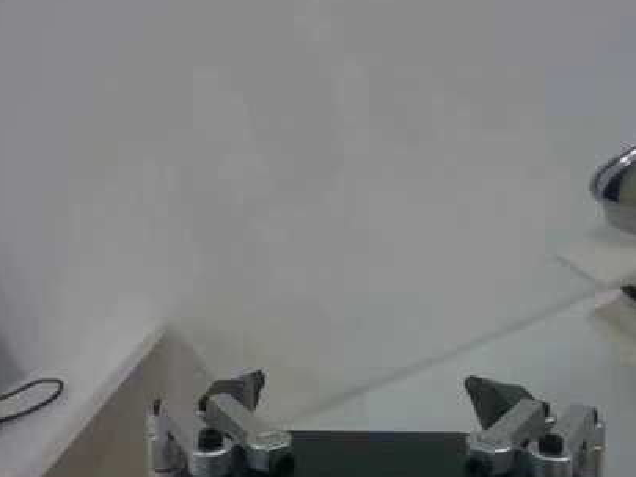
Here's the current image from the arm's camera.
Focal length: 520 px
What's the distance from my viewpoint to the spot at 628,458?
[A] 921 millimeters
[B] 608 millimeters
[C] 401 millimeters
C
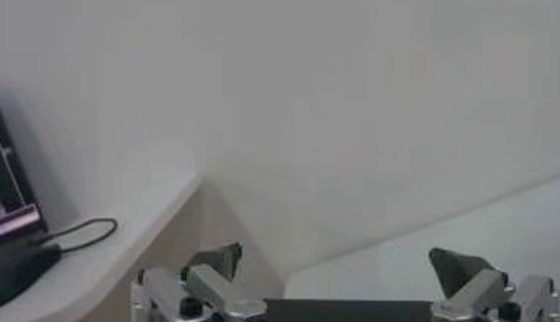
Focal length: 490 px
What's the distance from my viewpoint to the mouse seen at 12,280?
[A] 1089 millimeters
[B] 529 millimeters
B
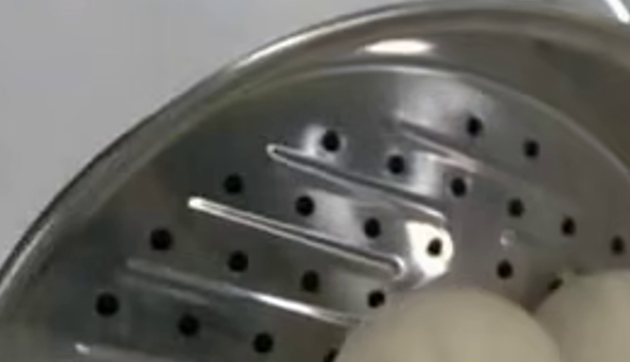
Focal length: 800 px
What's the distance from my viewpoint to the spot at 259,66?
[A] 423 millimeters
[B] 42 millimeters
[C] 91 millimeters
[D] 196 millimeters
D
